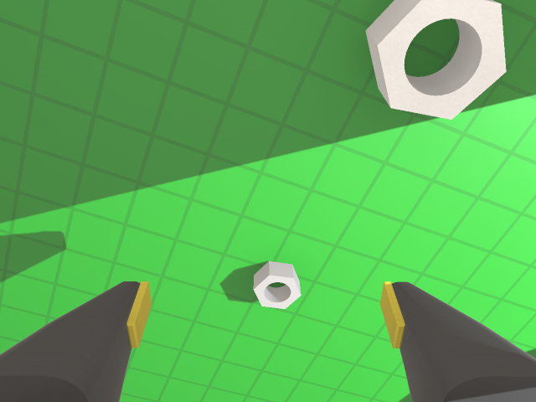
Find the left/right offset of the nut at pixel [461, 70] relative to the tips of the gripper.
right by 6.8 centimetres
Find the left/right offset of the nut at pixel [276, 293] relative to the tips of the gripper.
right by 0.5 centimetres
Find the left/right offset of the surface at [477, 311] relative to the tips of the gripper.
right by 10.7 centimetres
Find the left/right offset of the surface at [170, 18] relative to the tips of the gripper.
left by 3.3 centimetres
